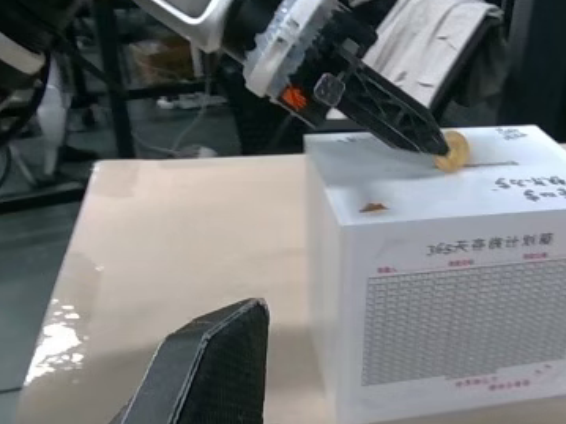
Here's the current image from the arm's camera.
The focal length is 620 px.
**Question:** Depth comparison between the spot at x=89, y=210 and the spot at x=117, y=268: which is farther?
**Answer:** spot at x=89, y=210

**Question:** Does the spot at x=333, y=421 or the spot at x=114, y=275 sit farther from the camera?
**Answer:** spot at x=114, y=275

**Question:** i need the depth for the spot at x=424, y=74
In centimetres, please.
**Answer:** 128.8

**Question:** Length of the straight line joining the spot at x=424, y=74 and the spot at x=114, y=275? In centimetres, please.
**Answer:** 94.4

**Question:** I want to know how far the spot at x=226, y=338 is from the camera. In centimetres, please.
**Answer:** 8.3

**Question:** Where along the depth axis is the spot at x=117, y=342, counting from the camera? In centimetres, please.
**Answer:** 44.2

